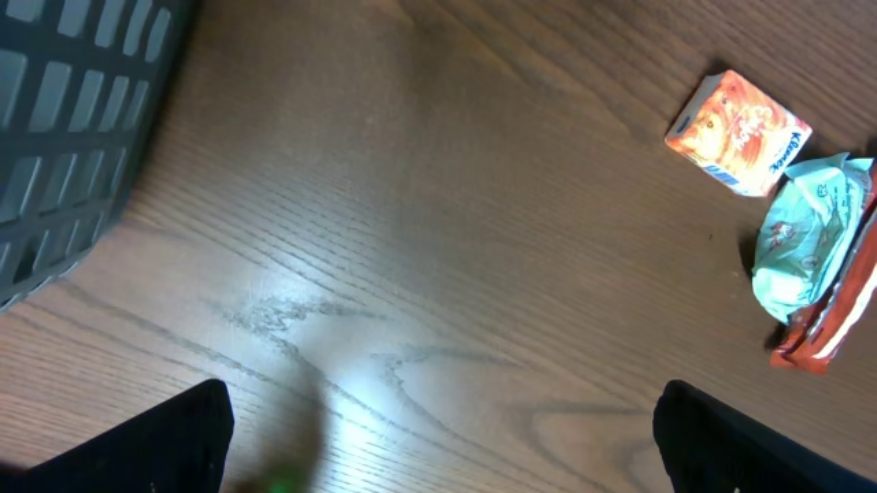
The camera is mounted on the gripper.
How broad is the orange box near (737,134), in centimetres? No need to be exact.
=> 7 cm
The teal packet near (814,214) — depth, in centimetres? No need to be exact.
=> 30 cm
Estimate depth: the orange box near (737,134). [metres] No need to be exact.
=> 0.28 m
